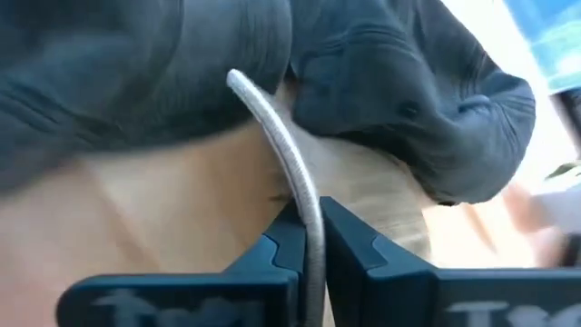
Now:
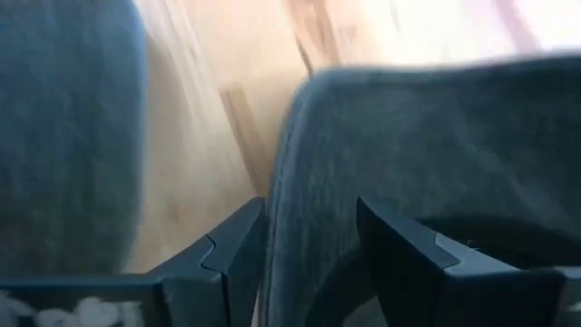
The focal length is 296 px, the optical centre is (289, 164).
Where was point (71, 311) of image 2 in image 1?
on the gripper
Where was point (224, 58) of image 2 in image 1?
out of view
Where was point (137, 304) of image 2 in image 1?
on the gripper
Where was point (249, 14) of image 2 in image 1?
out of view
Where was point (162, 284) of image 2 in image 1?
on the gripper
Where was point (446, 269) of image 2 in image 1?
on the gripper
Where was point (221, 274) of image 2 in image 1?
on the gripper
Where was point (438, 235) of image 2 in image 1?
on the gripper
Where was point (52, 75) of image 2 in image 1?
out of view
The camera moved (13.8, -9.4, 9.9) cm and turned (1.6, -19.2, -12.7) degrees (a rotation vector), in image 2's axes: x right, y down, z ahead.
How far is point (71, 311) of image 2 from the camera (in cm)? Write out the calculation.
In image 1: it moves with the camera, so can't triangulate
Estimated depth ≈ 3.4 cm
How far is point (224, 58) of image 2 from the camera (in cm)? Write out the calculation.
In image 1: out of view, so can't triangulate
Estimated depth ≈ 13.7 cm
